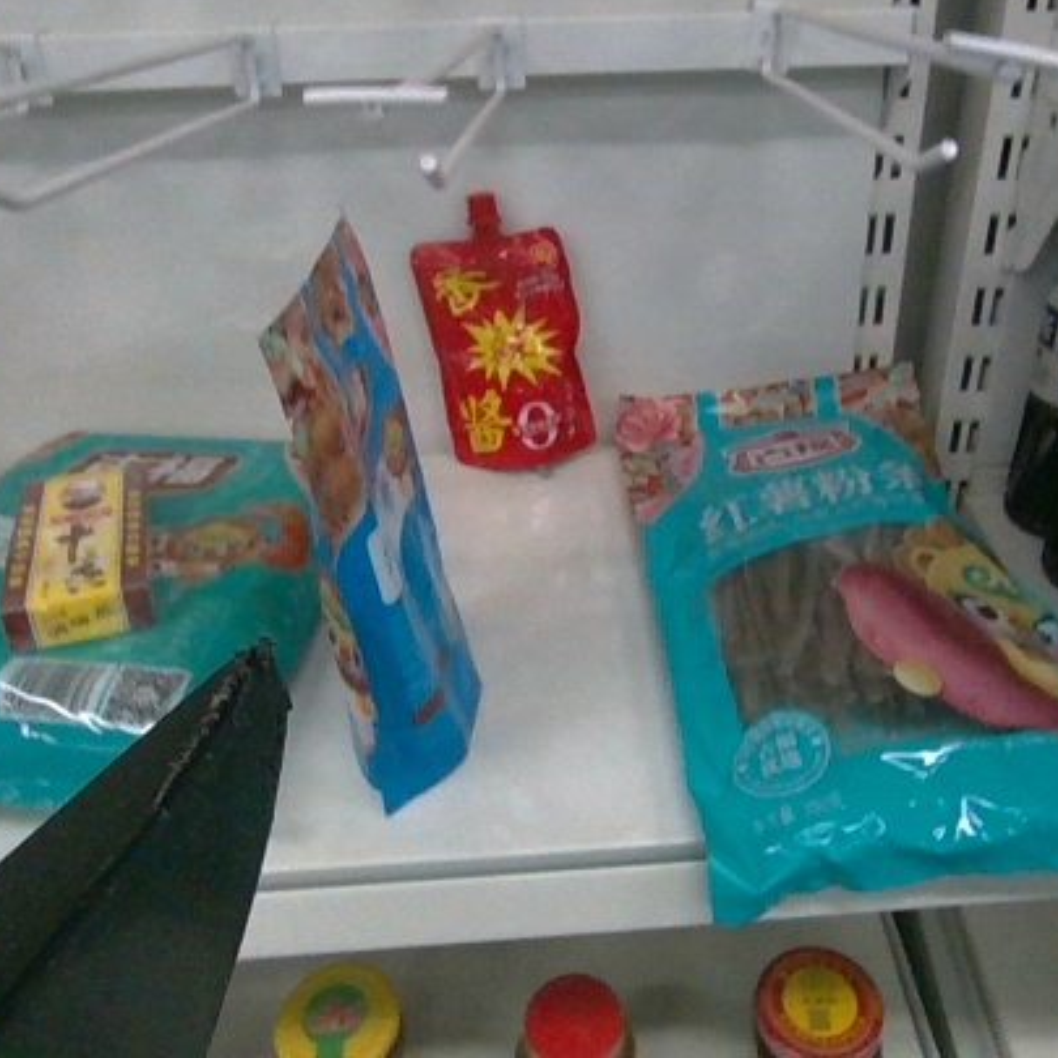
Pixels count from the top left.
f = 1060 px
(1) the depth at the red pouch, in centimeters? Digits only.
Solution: 66.1
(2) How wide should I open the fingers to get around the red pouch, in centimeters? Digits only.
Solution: 9.5
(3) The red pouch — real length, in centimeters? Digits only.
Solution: 17.8
